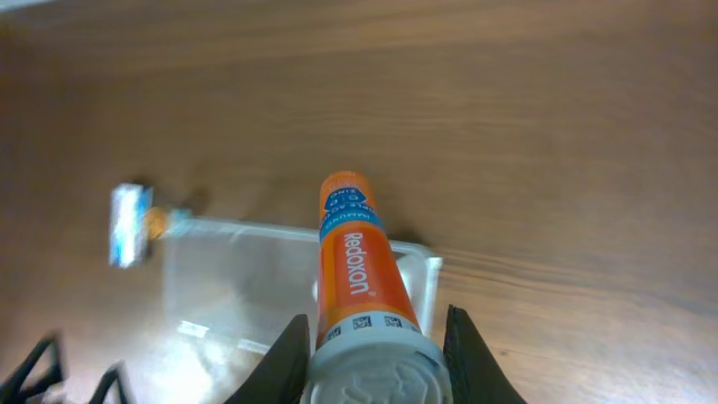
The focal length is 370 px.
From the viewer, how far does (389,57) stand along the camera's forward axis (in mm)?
451

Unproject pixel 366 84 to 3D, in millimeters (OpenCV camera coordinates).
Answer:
(14, -147, 462)

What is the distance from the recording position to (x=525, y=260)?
39.2 centimetres

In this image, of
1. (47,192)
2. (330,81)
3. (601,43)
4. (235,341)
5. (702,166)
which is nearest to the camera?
(702,166)

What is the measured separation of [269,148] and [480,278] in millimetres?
325

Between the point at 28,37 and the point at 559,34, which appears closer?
the point at 559,34

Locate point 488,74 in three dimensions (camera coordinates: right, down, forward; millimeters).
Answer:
(150, -142, 408)

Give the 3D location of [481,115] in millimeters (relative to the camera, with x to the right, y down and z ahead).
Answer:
(142, -97, 410)

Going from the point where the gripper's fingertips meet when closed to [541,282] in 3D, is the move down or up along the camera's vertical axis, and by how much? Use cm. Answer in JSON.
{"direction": "down", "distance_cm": 5.2}

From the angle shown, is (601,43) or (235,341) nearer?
(601,43)

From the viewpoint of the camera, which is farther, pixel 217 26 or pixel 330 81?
pixel 217 26

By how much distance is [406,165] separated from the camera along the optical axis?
0.441 m

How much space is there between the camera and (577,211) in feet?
1.227

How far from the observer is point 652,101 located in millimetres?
352

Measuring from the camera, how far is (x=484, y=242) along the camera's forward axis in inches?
16.05

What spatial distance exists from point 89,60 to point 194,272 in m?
0.453

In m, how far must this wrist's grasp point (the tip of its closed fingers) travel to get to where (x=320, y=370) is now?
0.030

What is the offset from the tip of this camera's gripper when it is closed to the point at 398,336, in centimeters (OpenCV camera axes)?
(0.9, -0.6, -1.8)

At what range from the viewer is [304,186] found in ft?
1.619

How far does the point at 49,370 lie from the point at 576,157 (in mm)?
645

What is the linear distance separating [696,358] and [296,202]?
0.453 m

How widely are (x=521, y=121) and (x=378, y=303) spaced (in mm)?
371

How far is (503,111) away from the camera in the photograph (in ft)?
1.319

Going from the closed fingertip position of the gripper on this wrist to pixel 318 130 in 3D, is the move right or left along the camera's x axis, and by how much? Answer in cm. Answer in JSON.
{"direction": "left", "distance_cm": 5.0}

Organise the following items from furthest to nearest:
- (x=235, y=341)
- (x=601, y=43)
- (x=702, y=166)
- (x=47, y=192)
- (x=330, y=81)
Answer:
(x=47, y=192), (x=235, y=341), (x=330, y=81), (x=601, y=43), (x=702, y=166)

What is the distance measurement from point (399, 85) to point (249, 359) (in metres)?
0.432

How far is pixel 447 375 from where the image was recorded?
0.067 m
